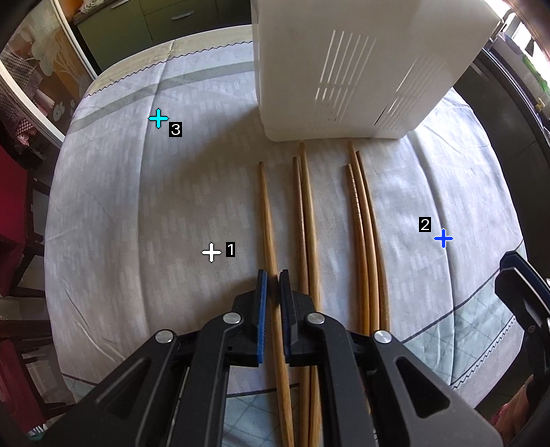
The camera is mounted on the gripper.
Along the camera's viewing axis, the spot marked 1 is 13.2 cm out.
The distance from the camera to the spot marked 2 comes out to 14.2 cm.
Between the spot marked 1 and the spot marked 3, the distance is 13.6 cm.
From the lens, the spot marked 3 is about 16.0 cm away.
